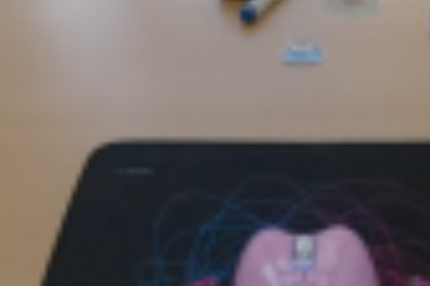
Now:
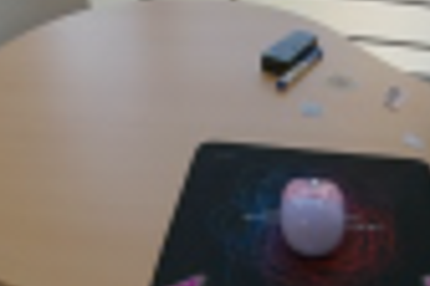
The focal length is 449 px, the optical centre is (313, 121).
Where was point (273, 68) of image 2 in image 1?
out of view
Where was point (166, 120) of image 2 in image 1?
[53, 105]
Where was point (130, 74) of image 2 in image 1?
[26, 33]
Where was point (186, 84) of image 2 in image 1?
[97, 35]
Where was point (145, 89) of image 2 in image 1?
[38, 54]
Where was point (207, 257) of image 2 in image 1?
out of view
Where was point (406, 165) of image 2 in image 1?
out of view
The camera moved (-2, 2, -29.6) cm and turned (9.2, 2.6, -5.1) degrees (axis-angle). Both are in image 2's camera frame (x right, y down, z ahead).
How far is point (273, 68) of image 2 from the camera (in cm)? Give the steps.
Match in image 1: out of view, so can't triangulate
Estimated depth ≈ 72.7 cm
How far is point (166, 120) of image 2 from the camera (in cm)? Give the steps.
Match in image 1: (53, 105)
Lens distortion: too large to triangulate
Estimated depth ≈ 60.8 cm
